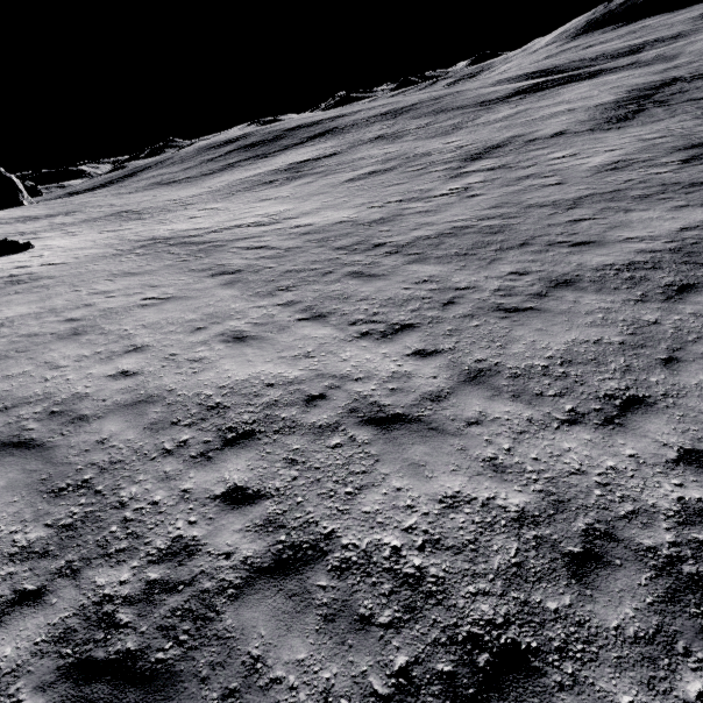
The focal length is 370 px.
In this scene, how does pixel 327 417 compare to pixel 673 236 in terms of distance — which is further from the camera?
pixel 673 236

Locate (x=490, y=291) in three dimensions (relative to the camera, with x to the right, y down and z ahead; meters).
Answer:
(3.34, -1.44, 8.89)

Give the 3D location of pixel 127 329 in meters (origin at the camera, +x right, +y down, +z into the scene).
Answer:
(-5.48, -0.53, 9.13)

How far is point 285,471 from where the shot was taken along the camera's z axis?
515 centimetres

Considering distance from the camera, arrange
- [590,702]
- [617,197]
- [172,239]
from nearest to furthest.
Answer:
[590,702], [617,197], [172,239]

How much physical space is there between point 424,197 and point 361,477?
1596 cm

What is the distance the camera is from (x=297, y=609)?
3.73m

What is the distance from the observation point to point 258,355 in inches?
301

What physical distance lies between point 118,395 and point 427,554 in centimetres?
594

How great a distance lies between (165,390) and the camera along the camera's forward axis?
6.82m

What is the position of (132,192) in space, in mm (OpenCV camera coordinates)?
(-29780, -21617, 50419)

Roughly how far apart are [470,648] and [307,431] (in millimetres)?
3283

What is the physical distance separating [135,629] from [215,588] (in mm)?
781

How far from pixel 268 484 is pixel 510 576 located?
302 cm

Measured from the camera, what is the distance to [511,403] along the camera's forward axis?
5869 millimetres

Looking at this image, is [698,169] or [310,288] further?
[698,169]

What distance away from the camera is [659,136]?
1772cm

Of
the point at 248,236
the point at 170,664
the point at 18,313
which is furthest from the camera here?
the point at 248,236

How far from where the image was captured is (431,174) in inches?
859

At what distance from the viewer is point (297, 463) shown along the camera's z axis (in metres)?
5.25

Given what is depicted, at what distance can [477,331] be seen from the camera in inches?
299

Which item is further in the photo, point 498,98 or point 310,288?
point 498,98

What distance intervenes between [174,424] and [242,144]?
7789 centimetres
